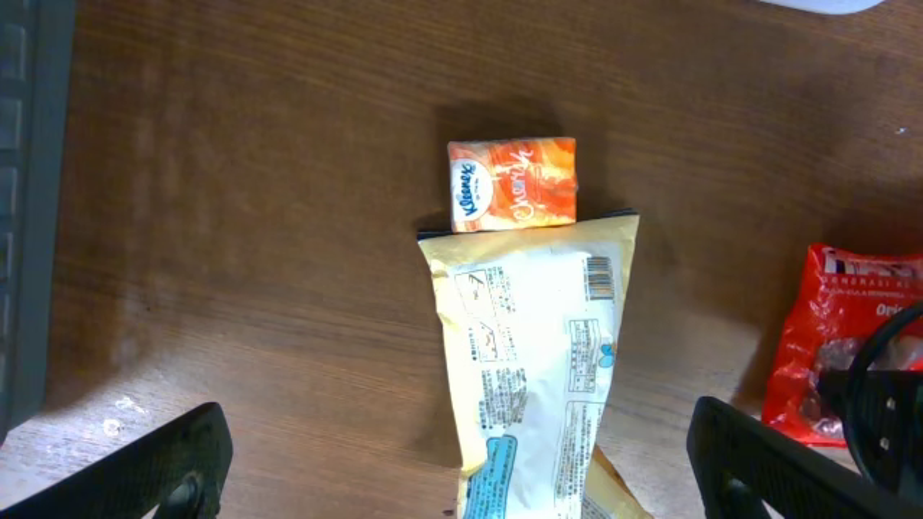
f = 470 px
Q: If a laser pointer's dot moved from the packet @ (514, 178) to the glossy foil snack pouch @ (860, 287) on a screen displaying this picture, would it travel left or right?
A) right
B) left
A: A
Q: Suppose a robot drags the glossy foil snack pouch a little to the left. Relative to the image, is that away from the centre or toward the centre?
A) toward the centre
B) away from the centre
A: A
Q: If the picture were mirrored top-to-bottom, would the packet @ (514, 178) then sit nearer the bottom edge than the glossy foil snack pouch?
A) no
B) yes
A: B
